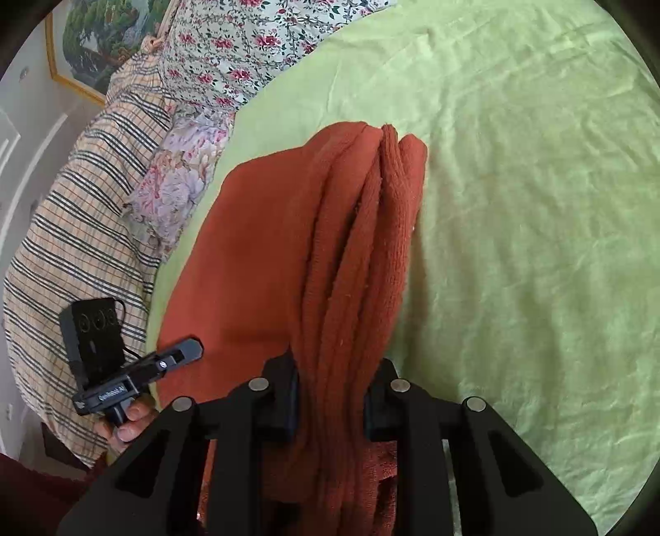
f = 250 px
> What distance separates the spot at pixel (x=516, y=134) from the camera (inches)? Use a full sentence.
The spot at pixel (x=516, y=134) sits 4.0 in from the camera.
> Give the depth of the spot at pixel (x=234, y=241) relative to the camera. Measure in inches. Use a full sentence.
From the lens, the spot at pixel (x=234, y=241) is about 8.4 in away.
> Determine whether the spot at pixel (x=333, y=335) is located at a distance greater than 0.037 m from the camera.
yep
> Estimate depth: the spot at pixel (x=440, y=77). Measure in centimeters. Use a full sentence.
Along the camera's viewing axis, the spot at pixel (x=440, y=77) is 16.9 cm out.
